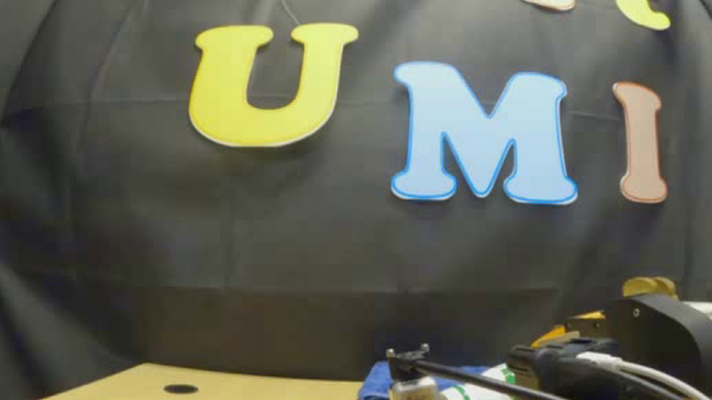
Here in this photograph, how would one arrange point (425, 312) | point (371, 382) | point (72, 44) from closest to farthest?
point (371, 382)
point (425, 312)
point (72, 44)

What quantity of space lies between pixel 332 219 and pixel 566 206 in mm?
459

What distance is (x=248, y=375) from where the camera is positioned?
0.766m

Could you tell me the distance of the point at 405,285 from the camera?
783 mm

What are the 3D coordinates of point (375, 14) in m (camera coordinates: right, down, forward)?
(0.034, -0.480, 0.925)

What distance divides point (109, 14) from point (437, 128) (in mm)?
925

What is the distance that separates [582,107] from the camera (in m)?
0.856

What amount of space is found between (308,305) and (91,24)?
3.285ft

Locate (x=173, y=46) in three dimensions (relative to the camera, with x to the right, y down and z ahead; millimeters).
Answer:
(-431, -414, 920)

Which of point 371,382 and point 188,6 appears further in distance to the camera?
point 188,6

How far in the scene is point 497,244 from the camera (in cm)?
79.3

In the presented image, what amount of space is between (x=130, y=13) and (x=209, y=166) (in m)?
0.580

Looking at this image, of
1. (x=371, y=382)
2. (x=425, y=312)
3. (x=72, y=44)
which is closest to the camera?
(x=371, y=382)

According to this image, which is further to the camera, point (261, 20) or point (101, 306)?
point (261, 20)

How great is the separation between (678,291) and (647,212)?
212 mm

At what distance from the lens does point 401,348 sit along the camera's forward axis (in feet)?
2.496

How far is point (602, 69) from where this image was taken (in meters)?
0.878

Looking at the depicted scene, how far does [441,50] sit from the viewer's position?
0.895 metres

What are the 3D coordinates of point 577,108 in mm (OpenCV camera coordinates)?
(471, -236, 855)

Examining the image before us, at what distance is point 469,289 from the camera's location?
777 millimetres

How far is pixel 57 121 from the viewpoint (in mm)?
875

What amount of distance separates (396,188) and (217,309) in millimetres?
427
